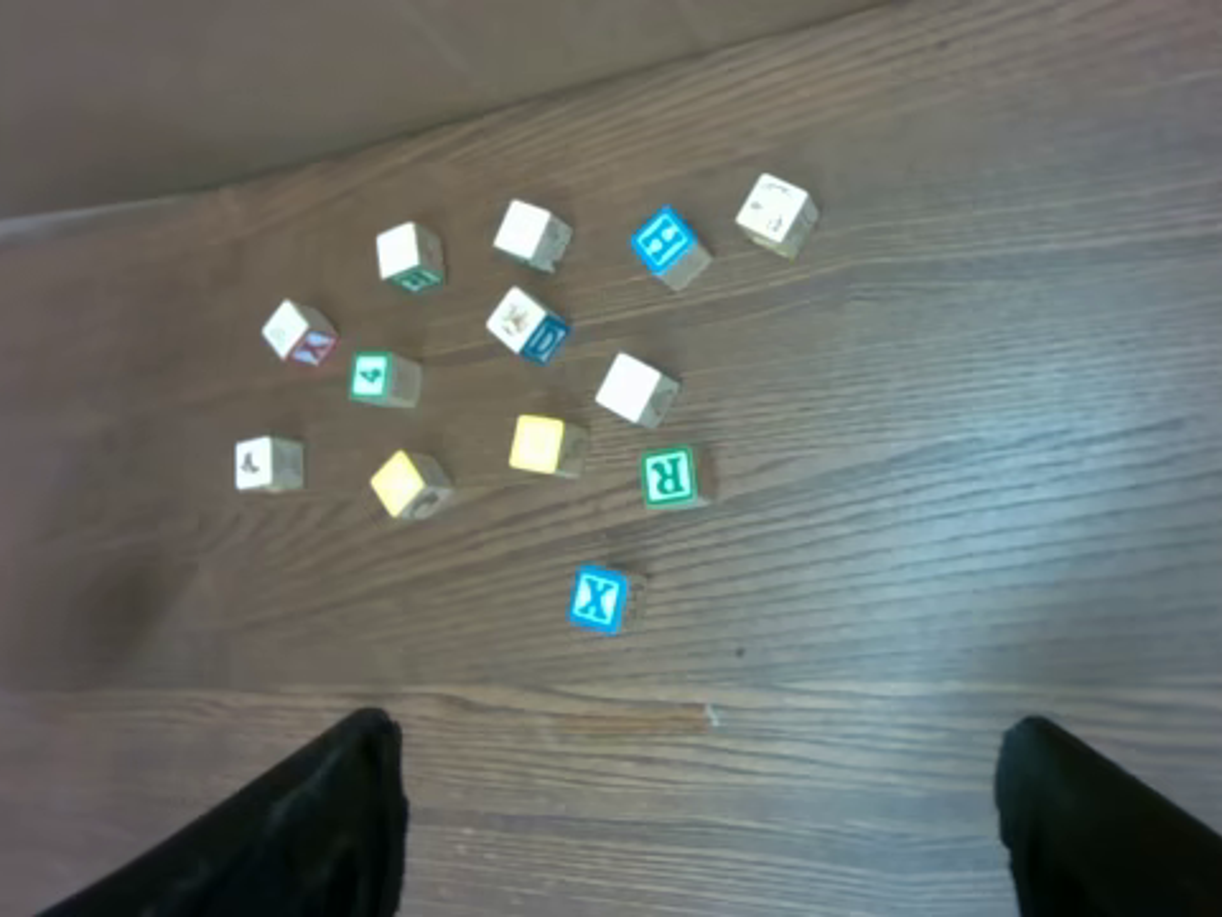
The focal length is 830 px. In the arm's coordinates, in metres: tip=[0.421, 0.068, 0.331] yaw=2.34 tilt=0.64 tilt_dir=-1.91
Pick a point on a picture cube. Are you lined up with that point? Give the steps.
Picture cube: at (640, 390)
Spot straight below the gripper: (937, 615)
Gap right in the picture ≈ -0.151 m
Gap up in the picture ≈ 0.118 m
Picture right, in the arm's axes = (cos(yaw), sin(yaw)) = (cos(2.34), sin(2.34)) = (-0.696, 0.718)
Picture up, in the arm's axes = (-sin(yaw), cos(yaw)) = (-0.718, -0.696)
Move = gap right * picture right + gap up * picture up = -0.151 * (-0.696, 0.718) + 0.118 * (-0.718, -0.696) = (0.020, -0.191) m
Target = tip + move = (0.421, 0.068) + (0.020, -0.191) = (0.441, -0.123) m
Distance to move = sqrt(0.020^2 + (-0.191)^2) = 0.192 m
Lined up (within 0.02 m)? 0.192 >= 0.02, so no
